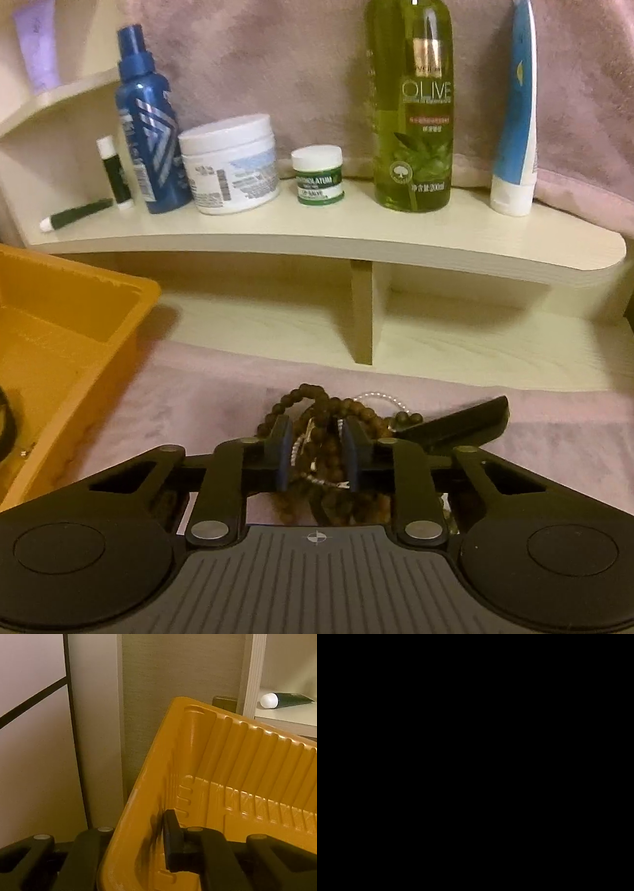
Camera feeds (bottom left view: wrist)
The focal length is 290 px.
A string stretched from the tray at 277,752 to pixel 138,705 would measure 22 cm.
Along the camera's viewing axis, pixel 74,772 is 40 cm out.
From the viewpoint of this photo, pixel 113,705 is 37 cm away.
In camera coordinates, pixel 138,705 has a depth of 41 cm.
Pixel 271,737 has a depth from the camera of 24 cm.
The camera is separated from the tray at 277,752 by 25 cm.
